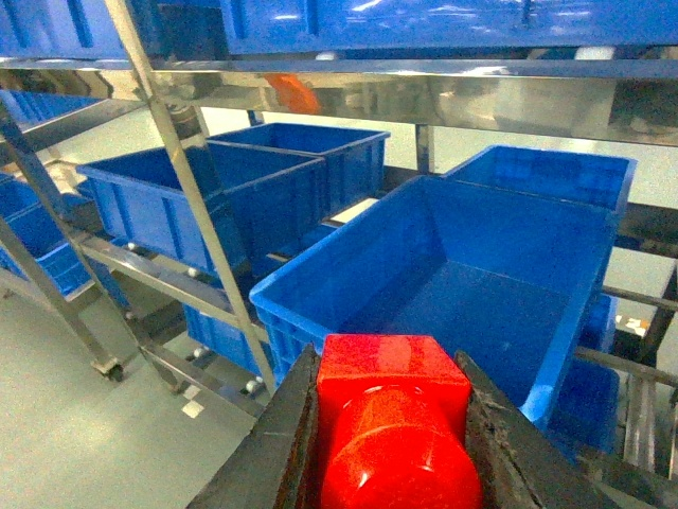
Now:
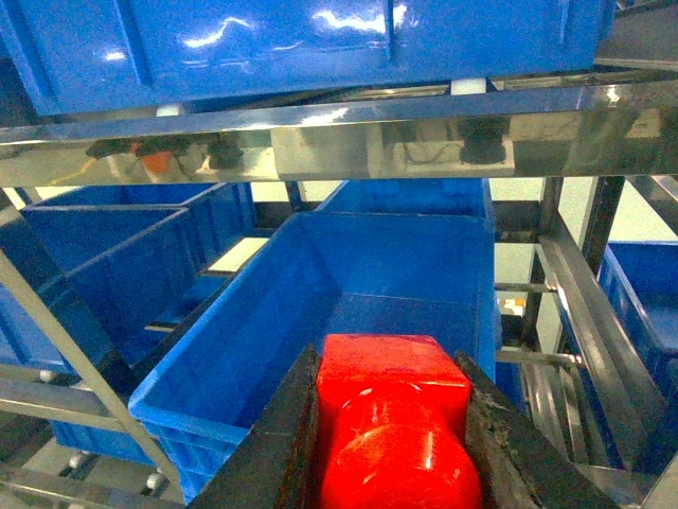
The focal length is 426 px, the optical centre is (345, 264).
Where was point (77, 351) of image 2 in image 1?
[220, 251]
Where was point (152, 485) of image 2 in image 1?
[249, 388]
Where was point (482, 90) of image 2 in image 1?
[607, 57]
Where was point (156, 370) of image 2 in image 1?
[274, 274]
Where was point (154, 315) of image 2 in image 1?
[278, 245]
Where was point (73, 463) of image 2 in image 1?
[196, 353]
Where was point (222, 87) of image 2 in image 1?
[372, 40]
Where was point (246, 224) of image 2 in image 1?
[372, 184]
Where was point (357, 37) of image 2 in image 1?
[495, 1]
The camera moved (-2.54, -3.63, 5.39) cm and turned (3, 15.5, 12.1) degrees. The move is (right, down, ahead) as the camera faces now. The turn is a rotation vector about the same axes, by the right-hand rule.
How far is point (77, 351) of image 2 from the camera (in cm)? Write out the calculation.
In image 1: (220, 251)
Lens distortion: small
With the camera's turn undone = (220, 251) rotated by (-3, -15.5, -12.1) degrees = (83, 316)
Shift in y = 316 − 351 = -35 px
Pixels from centre = 316 − 264 = 52 px
Depth = (focal length × move down − pixels from centre × move ahead) / shift = (426 × (-3.63) − 52 × 5.39) / (-35) = (-1546.38 − 280.28) / (-35) = -1826.66 / (-35) = 52.2 cm
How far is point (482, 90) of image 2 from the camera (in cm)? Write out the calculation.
In image 1: (607, 57)
Lens distortion: small
With the camera's turn undone = (607, 57) rotated by (-3, -15.5, -12.1) degrees = (426, 70)
Shift in x = 426 − 482 = -56 px
Pixels from centre = 426 − 345 = 81 px
Depth = (focal length × move right − pixels from centre × move ahead) / shift = (426 × (-2.54) − 81 × 5.39) / (-56) = (-1082.04 − 436.59) / (-56) = -1518.63 / (-56) = 27.1 cm
